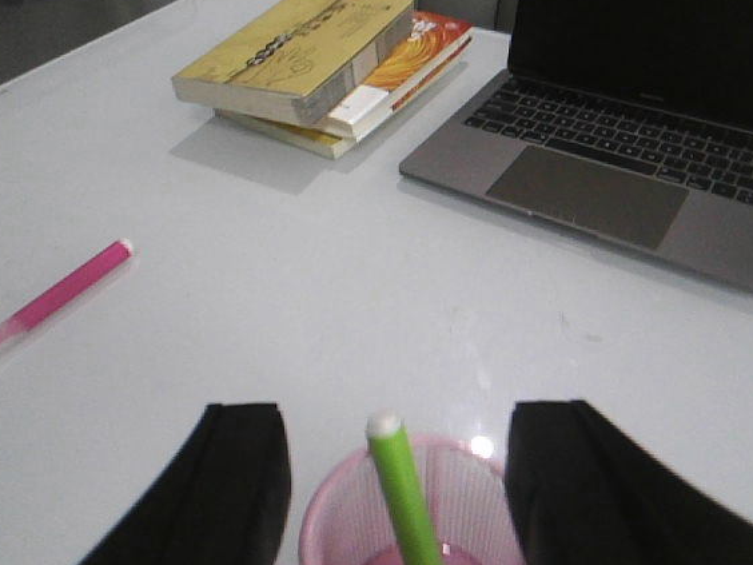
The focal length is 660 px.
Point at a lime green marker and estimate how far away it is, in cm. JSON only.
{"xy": [390, 449], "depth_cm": 24.8}
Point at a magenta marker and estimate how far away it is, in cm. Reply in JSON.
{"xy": [10, 333], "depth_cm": 44.6}
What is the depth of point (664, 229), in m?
0.49
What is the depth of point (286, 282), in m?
0.48
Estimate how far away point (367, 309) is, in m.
0.46
